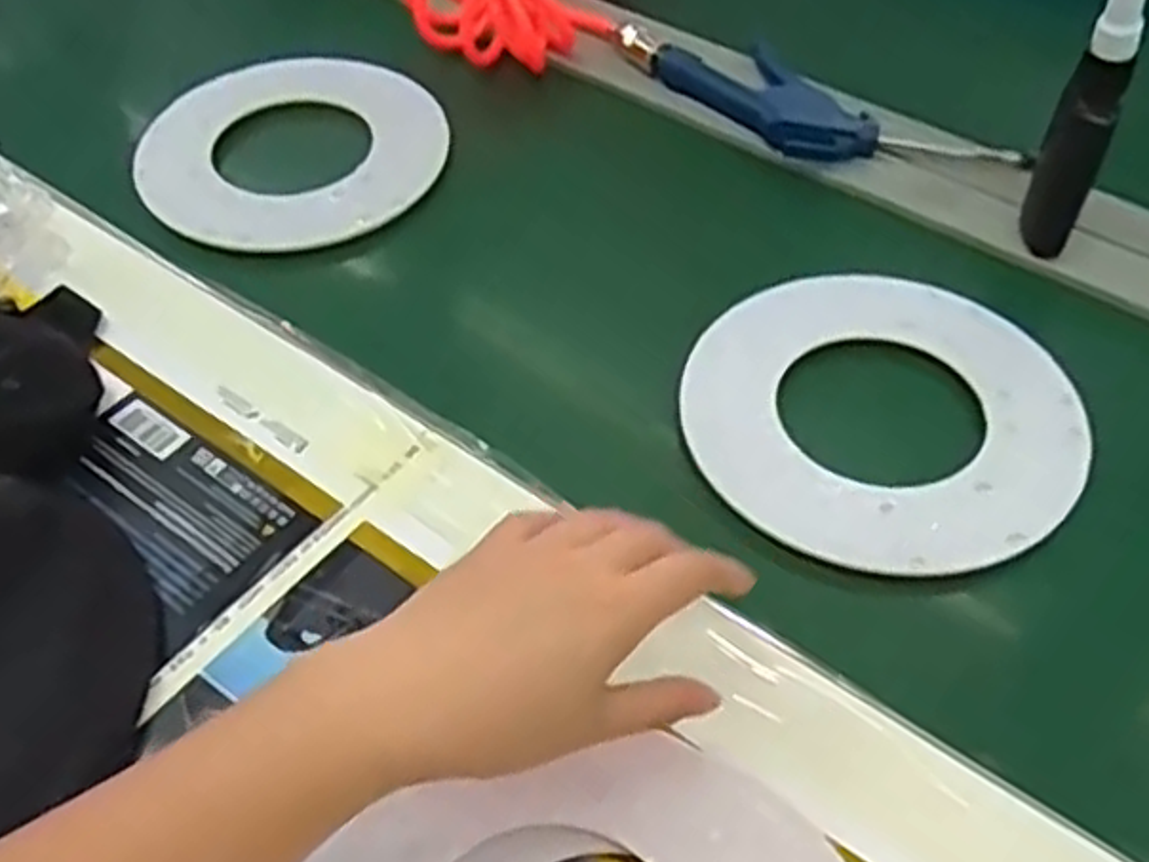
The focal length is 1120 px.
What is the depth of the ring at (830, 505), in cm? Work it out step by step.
Edges: (678, 423), (1089, 423)
True size ~ 20.2 cm
Size in pixels = 1089 - 678 = 411 px
Distance = focal length * true size / size in pixels = 1120 * 20.2 / 411 = 55.0 cm
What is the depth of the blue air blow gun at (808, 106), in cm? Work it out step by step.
Edges: (611, 37), (1033, 162)
True size ~ 27.7 cm
Size in pixels = sqrt((1033 - 611)**2 + (162 - 37)**2) = 440 px
Distance = focal length * true size / size in pixels = 1120 * 27.7 / 440 = 70.5 cm
